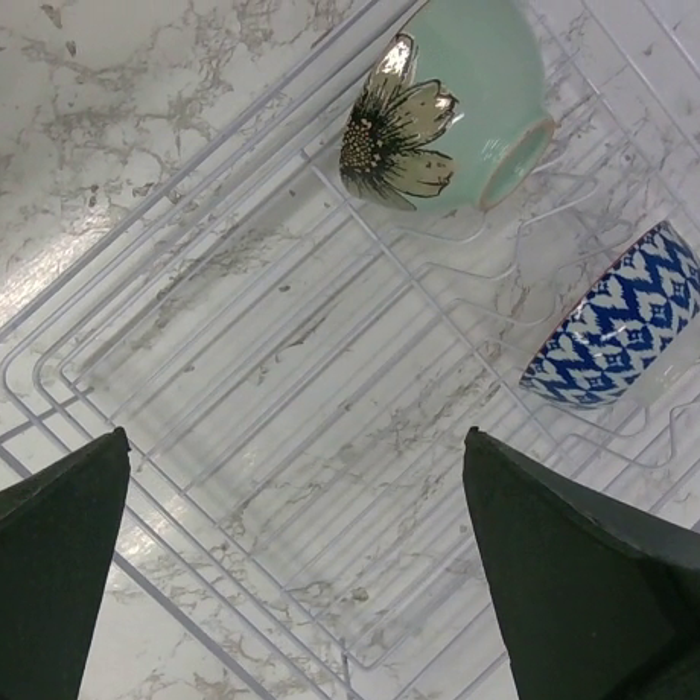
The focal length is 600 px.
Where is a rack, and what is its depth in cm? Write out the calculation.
Pixel: (295, 346)
Opposite edges: (170, 609), (699, 65)
Size in pixels = √((699 − 170)² + (609 − 65)²) = 759 px
True size ≈ 50.7 cm
Distance from the camera = focal length × true size / size in pixels = 600 × 50.7 / 759 = 40.1 cm
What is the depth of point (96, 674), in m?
0.378
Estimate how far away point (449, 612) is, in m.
0.406
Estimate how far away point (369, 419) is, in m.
0.389
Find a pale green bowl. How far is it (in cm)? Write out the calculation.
Pixel: (448, 130)
Opposite edges: (355, 105), (542, 105)
Size in pixels = 542 − 355 = 187 px
True size ≈ 8.6 cm
Distance from the camera = focal length × true size / size in pixels = 600 × 8.6 / 187 = 27.6 cm
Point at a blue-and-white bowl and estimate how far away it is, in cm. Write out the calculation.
Pixel: (650, 295)
Opposite edges: (551, 401), (692, 249)
Size in pixels = √((692 − 551)² + (401 − 249)²) = 207 px
True size ≈ 10.0 cm
Distance from the camera = focal length × true size / size in pixels = 600 × 10.0 / 207 = 29.0 cm
